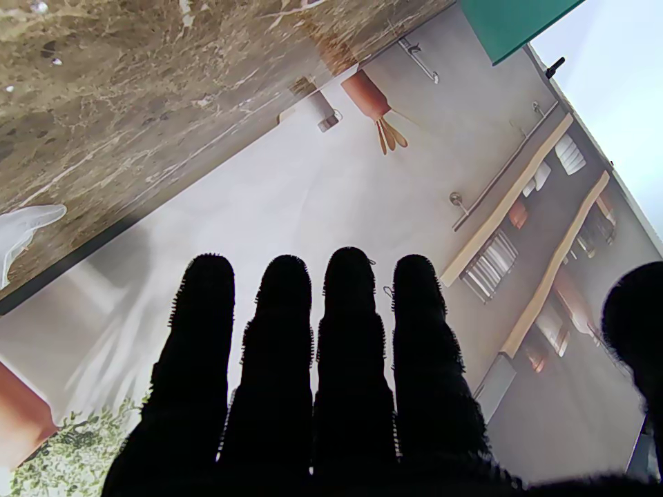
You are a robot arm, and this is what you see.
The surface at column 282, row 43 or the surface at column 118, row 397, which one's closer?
surface at column 282, row 43
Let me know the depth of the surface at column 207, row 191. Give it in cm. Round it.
61
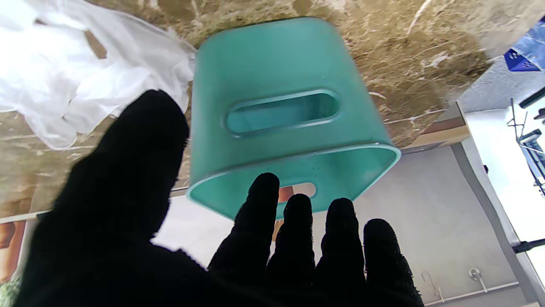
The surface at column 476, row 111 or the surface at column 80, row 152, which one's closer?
surface at column 80, row 152
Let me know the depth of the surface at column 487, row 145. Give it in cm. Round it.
226
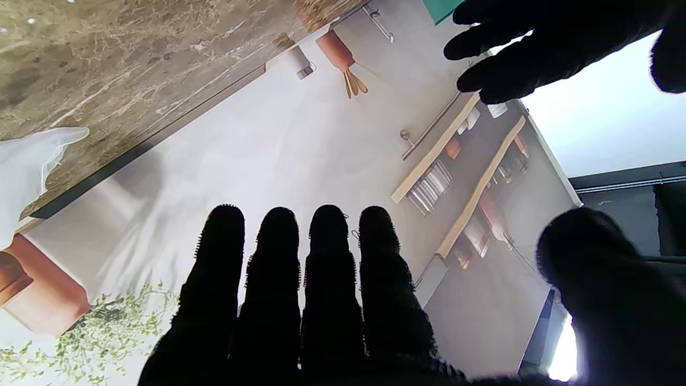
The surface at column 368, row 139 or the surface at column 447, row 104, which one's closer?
surface at column 368, row 139
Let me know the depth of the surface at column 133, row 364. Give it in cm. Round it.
49
